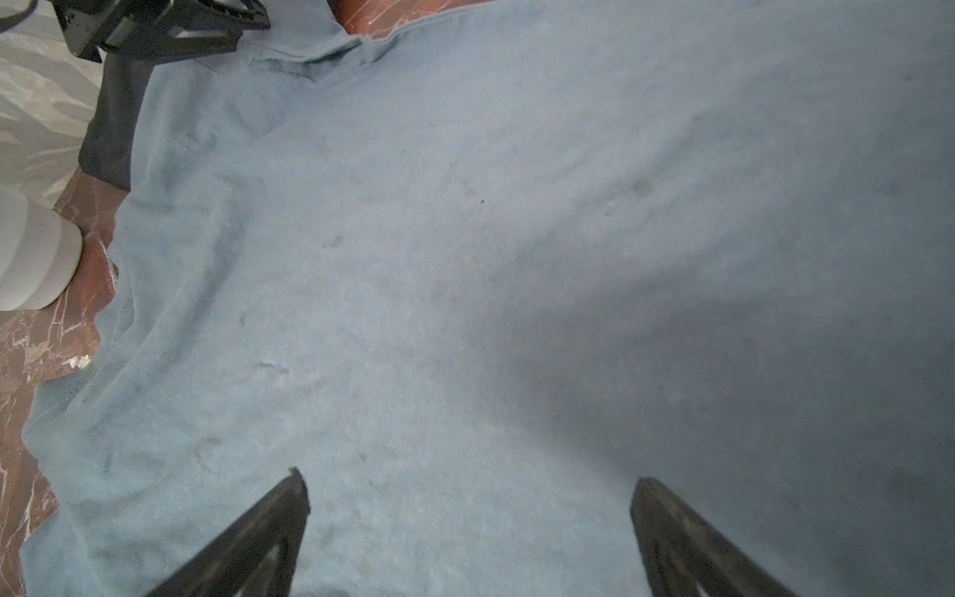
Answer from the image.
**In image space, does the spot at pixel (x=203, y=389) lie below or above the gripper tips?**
Above.

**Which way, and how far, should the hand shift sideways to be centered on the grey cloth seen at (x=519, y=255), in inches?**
Right 1.3 inches.

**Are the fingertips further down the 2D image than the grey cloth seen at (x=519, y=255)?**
Yes.

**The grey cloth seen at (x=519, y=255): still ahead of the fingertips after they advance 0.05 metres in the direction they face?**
Yes.

